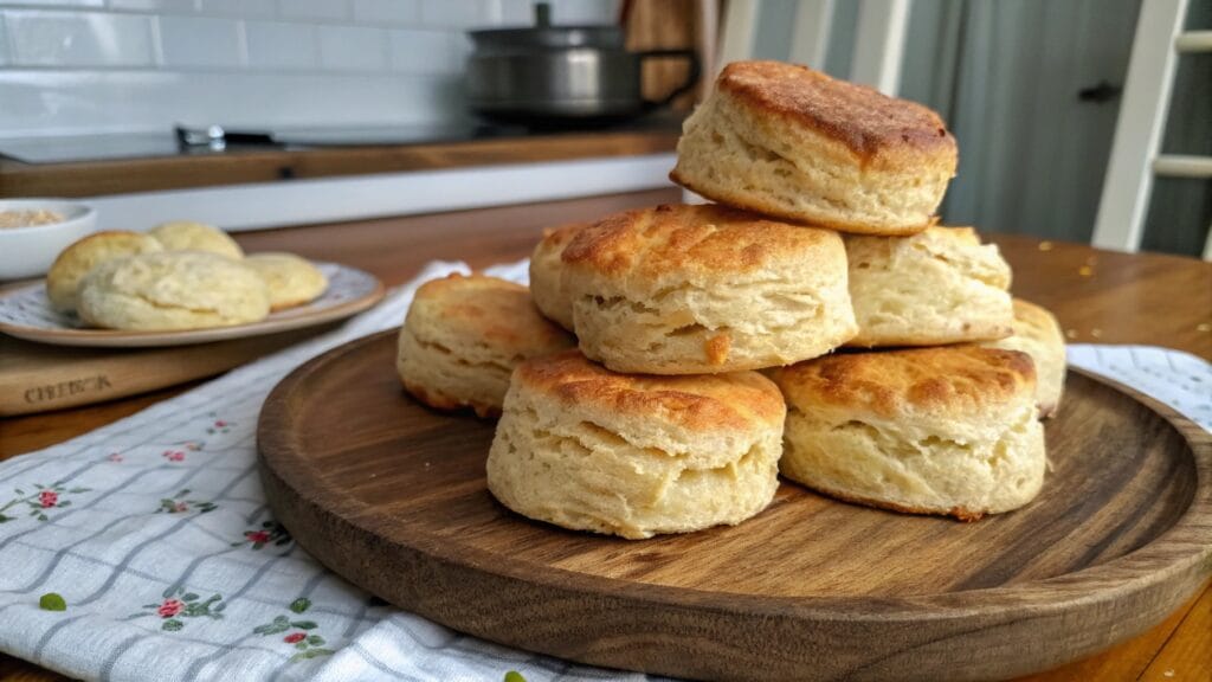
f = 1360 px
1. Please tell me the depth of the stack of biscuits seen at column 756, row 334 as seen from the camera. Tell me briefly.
It's 33.1 centimeters away.
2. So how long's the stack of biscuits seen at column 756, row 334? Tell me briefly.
16.0 centimeters.
